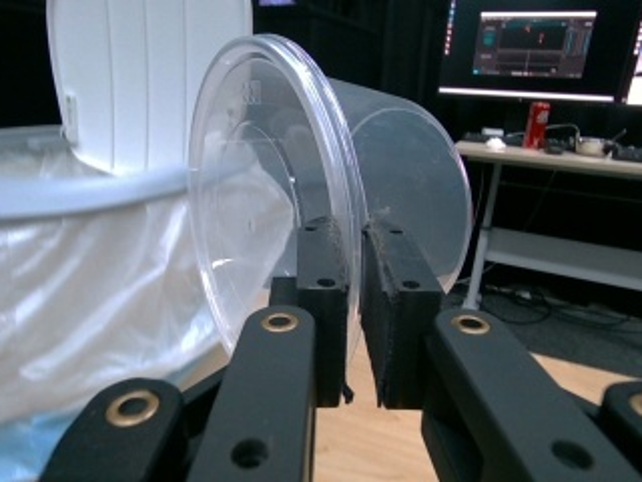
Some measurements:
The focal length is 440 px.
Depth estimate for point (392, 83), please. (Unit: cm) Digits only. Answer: 203
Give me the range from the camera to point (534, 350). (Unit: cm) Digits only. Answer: 163
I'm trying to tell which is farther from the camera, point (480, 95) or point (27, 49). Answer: point (480, 95)
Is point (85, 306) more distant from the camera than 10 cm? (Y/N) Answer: Y
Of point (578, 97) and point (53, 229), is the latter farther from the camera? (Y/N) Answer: N
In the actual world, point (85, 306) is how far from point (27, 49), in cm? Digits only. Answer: 119
